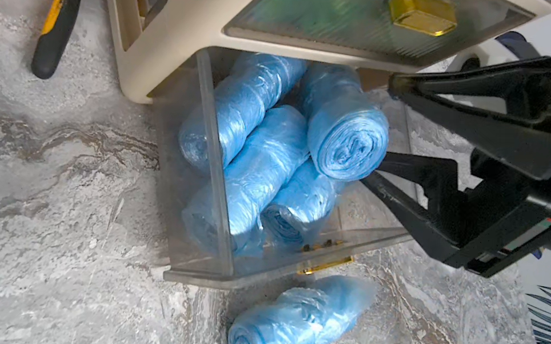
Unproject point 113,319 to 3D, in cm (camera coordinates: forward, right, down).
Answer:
(19.3, -8.9, 7.6)

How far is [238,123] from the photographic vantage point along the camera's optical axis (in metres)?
0.218

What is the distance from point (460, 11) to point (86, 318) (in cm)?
22.9

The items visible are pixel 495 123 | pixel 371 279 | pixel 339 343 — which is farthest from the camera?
pixel 371 279

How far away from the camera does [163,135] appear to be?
0.714 feet

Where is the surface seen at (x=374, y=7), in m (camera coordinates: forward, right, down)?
(0.183, 0.040, -0.066)

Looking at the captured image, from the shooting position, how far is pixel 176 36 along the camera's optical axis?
174 mm

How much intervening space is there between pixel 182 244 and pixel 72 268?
6.1 centimetres

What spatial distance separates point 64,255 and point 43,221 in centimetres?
2.0

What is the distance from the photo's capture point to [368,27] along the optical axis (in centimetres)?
20.1

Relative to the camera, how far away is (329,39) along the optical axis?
205 millimetres

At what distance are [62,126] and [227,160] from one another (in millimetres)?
94

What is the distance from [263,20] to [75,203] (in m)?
0.129

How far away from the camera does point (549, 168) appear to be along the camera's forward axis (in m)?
0.223

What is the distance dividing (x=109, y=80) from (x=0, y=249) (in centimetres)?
11.1

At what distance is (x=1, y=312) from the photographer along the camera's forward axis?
155 millimetres

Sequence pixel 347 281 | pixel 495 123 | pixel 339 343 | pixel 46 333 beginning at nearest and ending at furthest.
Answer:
pixel 46 333 → pixel 495 123 → pixel 347 281 → pixel 339 343

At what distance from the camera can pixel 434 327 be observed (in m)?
0.428

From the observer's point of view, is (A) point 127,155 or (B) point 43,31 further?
(A) point 127,155

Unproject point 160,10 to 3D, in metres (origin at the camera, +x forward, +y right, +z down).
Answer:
(0.180, -0.056, -0.072)

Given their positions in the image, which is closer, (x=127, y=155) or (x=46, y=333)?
(x=46, y=333)

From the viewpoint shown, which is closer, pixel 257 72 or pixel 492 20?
pixel 492 20

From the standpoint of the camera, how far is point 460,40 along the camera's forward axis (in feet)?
0.766
